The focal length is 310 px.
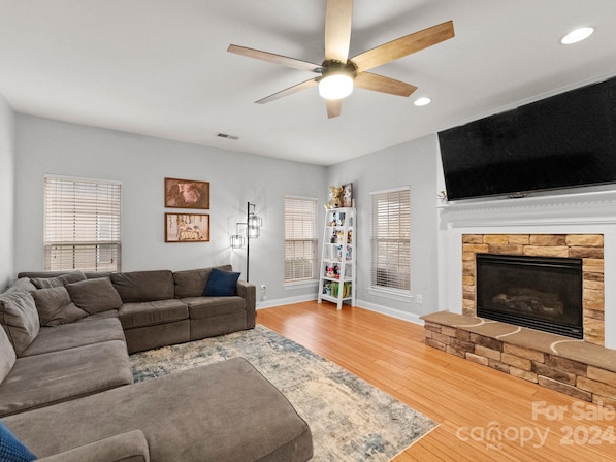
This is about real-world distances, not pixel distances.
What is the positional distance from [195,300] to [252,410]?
2745mm

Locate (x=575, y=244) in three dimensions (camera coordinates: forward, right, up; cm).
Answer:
(294, 257, -13)

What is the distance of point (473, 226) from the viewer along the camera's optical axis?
12.3 ft

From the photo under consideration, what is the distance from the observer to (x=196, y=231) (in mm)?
4840

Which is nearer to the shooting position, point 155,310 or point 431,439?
point 431,439

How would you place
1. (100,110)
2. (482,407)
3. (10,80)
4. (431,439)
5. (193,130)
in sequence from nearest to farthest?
(431,439), (482,407), (10,80), (100,110), (193,130)

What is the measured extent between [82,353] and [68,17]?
7.55 feet

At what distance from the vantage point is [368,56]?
204 cm

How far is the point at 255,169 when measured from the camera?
5412 millimetres

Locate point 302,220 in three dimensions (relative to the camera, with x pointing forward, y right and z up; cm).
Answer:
(609, -10, 21)

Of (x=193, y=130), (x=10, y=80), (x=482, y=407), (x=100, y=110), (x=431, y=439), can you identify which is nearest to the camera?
(x=431, y=439)

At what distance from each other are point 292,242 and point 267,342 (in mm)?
2536

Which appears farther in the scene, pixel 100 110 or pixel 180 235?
pixel 180 235

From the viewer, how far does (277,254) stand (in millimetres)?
5665

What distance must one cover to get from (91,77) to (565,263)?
15.8 ft

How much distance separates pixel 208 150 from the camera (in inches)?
196

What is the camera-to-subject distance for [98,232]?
413 centimetres

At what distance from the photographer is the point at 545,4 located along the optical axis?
6.17ft

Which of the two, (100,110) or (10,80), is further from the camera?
(100,110)

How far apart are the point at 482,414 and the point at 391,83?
257cm

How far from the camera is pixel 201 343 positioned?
364cm

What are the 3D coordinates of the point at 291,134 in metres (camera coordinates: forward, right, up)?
(4.32, -0.23, 1.36)

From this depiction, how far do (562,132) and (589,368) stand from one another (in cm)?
201
